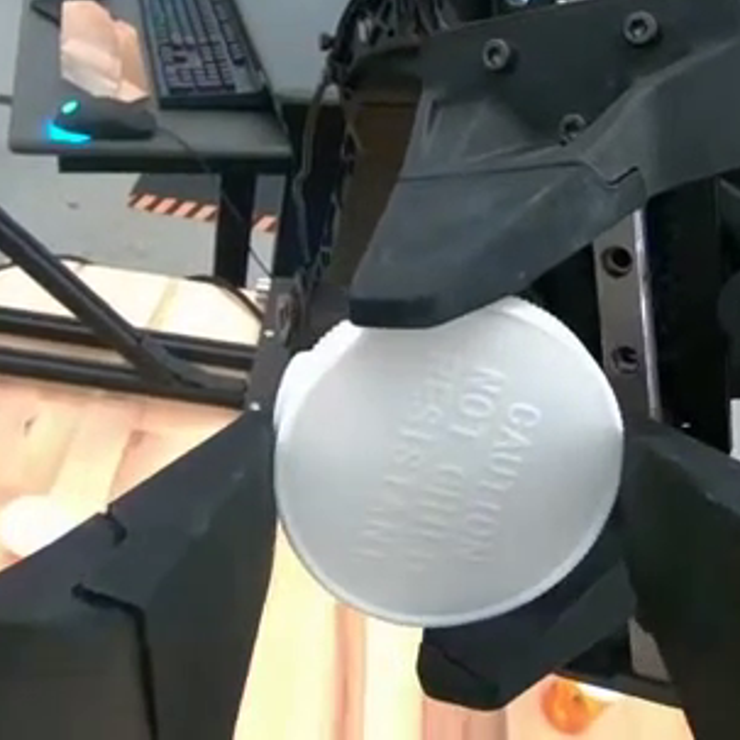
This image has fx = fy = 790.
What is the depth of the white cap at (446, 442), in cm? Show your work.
Real span ~ 3.9 cm
Opposite edges: (429, 330), (473, 620)
Span in the image = sqrt((473 - 429)**2 + (620 - 330)**2) = 293 px
Distance = focal length * real span / span in the image = 790 * 3.9 / 293 = 10.5 cm
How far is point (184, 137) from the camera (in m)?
1.03
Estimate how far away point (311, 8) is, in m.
1.24
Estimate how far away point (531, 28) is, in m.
0.14
